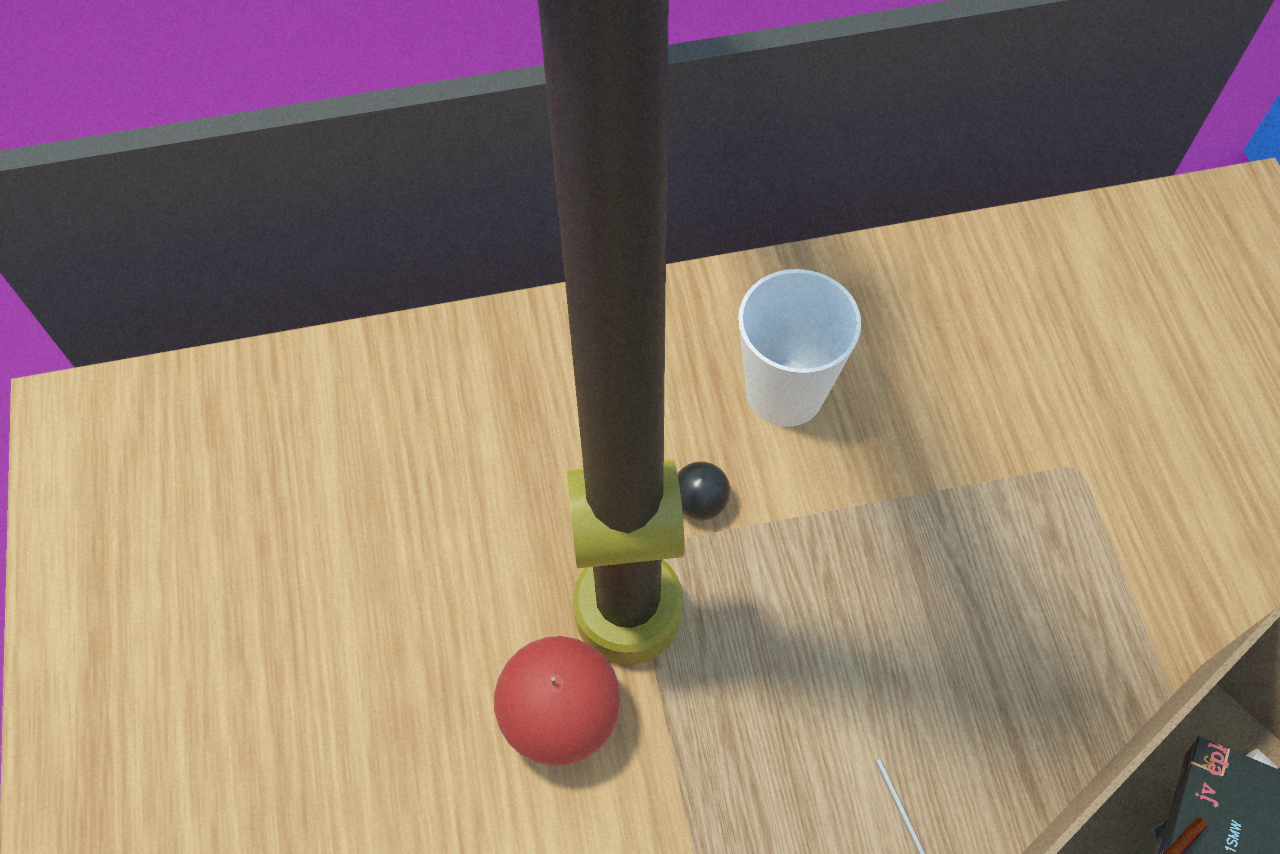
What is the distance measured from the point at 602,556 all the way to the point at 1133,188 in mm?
627

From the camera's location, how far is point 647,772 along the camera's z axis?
0.84 meters

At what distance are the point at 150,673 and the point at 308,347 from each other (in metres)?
0.28

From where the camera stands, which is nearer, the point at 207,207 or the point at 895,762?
the point at 895,762

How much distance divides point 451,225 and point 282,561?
1.129 feet

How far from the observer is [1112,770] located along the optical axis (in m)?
0.78

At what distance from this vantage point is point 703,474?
2.953 feet

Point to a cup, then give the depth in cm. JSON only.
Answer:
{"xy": [795, 337], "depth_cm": 96.6}

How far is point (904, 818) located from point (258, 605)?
469 millimetres

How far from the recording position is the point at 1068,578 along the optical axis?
90.8 centimetres

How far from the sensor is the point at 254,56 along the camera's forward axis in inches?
89.97

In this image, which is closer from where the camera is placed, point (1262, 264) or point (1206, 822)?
point (1206, 822)

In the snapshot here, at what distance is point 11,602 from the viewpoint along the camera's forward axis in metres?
0.90

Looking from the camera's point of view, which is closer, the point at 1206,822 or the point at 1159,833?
the point at 1206,822

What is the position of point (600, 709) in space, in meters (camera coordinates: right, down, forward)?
(-0.025, 0.179, 0.800)

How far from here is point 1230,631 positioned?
0.89 m

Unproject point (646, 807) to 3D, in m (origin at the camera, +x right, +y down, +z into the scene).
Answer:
(0.004, 0.251, 0.834)

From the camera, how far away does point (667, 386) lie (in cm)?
98.3
